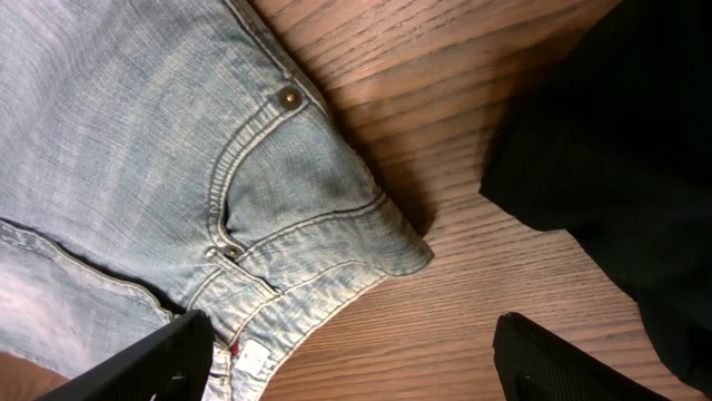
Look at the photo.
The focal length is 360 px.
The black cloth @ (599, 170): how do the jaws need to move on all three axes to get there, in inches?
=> right 3.3, then up 1.1, then forward 1.8
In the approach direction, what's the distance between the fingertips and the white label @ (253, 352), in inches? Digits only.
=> 4.4
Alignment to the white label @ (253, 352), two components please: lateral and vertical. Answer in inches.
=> left 2.8, then down 5.2
